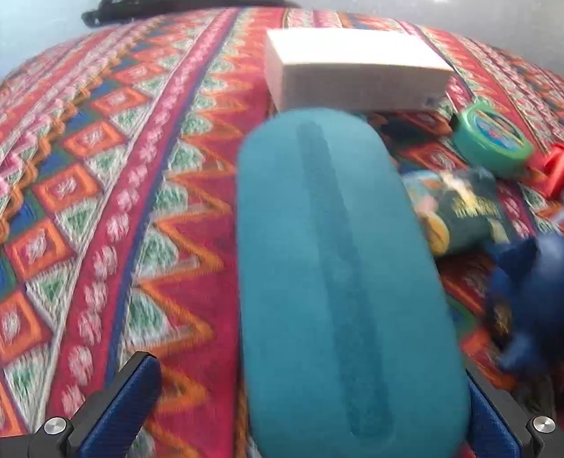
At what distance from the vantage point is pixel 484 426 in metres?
0.05

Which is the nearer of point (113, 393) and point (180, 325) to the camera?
point (113, 393)

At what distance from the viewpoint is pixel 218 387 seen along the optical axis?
75mm

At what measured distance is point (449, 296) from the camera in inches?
3.63

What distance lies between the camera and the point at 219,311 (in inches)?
3.53

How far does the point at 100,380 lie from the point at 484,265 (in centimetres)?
15.5

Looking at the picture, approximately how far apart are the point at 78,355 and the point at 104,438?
40 millimetres

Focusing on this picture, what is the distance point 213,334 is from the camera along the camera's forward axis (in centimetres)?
8.5

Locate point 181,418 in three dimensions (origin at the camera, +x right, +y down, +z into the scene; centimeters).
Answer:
(-3.1, 5.5, 6.8)

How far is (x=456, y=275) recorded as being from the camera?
0.10 metres

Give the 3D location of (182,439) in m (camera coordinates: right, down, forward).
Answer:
(-0.031, 0.061, 0.064)

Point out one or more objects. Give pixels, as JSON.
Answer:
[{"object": "cloth", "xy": [78, 176]}]

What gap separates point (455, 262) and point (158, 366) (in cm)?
11.7

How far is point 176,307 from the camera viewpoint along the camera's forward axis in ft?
0.29

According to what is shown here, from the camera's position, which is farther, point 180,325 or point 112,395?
point 180,325

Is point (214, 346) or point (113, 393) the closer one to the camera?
point (113, 393)

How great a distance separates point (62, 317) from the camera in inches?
3.28
